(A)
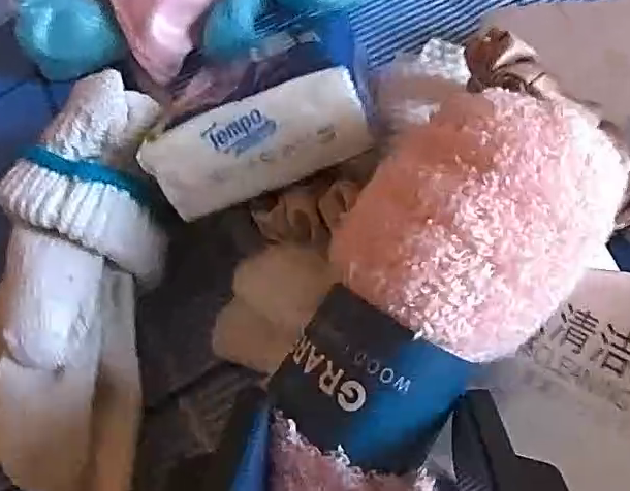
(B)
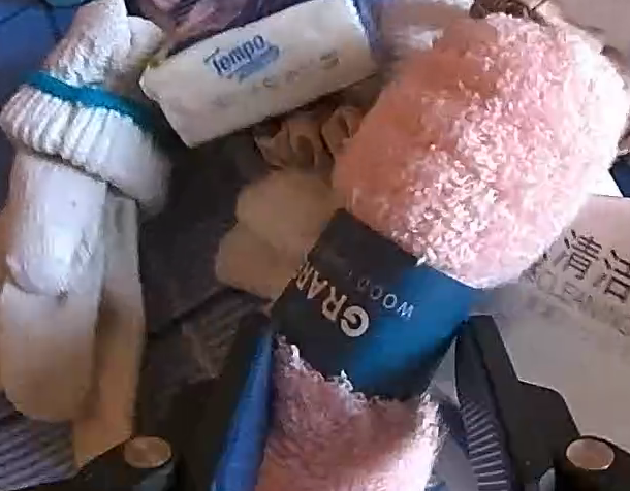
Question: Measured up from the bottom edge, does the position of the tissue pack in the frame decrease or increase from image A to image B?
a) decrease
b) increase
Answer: b)

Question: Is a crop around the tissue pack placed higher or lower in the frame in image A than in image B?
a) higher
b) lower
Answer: b)

